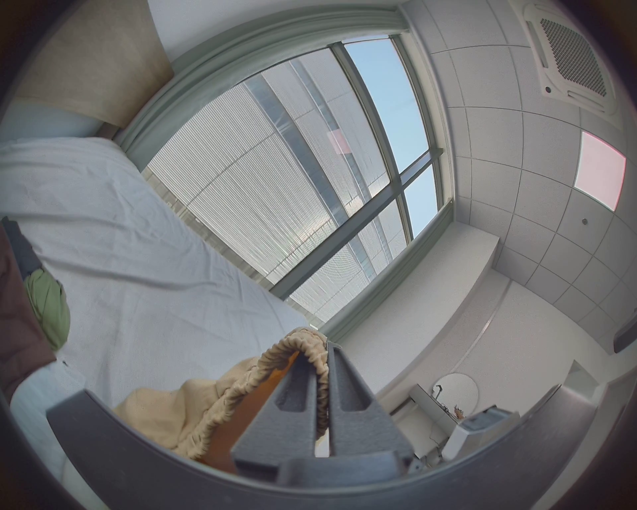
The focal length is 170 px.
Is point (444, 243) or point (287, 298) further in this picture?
point (444, 243)

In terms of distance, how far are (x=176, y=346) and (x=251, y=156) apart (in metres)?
1.107

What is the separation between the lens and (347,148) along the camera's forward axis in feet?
4.259

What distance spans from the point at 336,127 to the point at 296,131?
353 mm

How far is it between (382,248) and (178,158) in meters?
2.002

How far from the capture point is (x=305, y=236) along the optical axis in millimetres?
1460

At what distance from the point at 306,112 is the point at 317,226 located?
910mm

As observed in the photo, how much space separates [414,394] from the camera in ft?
4.922

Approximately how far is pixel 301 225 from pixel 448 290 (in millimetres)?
1906

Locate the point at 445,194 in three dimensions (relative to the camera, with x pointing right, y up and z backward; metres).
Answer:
(1.927, 0.925, -2.167)

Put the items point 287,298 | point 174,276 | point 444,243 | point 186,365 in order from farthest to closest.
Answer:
point 444,243, point 287,298, point 174,276, point 186,365

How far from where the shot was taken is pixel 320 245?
1.573 metres

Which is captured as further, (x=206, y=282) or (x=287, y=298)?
(x=287, y=298)

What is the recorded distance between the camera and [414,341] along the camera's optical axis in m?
1.639

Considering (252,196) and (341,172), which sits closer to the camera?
(252,196)

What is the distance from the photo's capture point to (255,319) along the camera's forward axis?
0.781 metres

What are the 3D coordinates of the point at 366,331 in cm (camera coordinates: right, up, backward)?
(59.5, -93.7, -197.4)

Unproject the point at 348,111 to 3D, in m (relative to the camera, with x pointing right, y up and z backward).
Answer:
(0.251, 1.189, -1.157)

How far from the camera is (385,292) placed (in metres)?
2.028

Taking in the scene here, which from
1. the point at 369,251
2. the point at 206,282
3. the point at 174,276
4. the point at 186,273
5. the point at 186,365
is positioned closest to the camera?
the point at 186,365

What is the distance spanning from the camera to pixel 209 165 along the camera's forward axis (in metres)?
0.878

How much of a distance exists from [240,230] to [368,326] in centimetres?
180.1

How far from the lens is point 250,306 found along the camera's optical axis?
843mm
